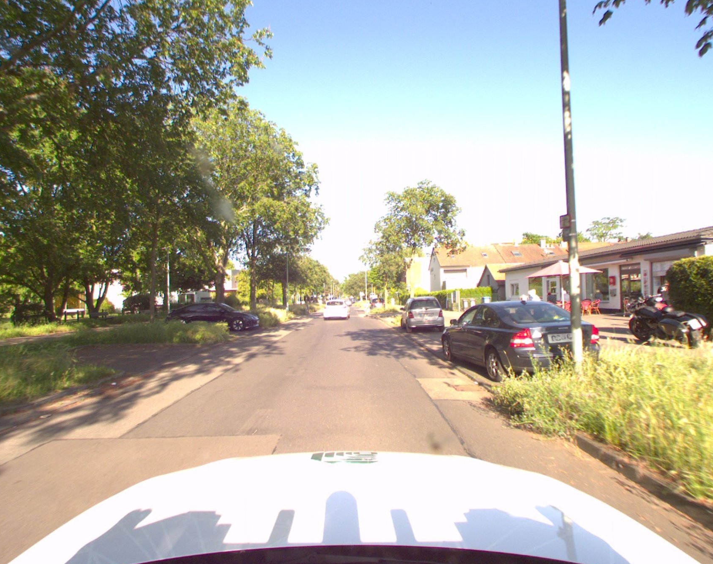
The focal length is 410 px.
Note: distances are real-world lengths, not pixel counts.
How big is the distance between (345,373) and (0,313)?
64.6 feet

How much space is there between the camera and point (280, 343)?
47.5 feet

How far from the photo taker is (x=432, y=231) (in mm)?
22991

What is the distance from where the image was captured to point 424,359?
34.7ft

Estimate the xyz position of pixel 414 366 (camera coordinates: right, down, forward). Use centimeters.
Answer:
(130, 191, 929)

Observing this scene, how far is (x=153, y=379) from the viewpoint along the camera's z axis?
27.3 feet

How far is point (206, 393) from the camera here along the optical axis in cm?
682

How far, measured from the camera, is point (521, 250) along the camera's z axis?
213 ft

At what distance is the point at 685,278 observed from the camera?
1129 centimetres

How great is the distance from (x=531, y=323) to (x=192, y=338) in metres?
11.6

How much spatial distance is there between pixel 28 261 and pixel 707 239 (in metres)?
32.1

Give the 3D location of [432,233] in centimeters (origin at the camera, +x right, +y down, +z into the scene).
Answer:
(415, -263, 2303)

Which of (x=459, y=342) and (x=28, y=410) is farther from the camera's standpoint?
(x=459, y=342)

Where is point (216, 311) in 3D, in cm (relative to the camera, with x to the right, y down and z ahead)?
(-724, 154, 2070)

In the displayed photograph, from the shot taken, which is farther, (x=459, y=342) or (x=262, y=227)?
(x=262, y=227)

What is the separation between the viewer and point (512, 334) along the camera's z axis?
7.04 m

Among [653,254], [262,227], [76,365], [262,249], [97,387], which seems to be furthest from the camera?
[262,249]

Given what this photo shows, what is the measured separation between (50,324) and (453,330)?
66.1 ft

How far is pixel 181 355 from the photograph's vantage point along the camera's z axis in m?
11.9

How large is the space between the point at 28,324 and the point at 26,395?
19.0 m

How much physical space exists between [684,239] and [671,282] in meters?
7.81

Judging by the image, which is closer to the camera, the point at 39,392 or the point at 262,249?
the point at 39,392

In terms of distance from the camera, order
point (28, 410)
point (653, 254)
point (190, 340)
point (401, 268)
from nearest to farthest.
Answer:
point (28, 410), point (190, 340), point (653, 254), point (401, 268)
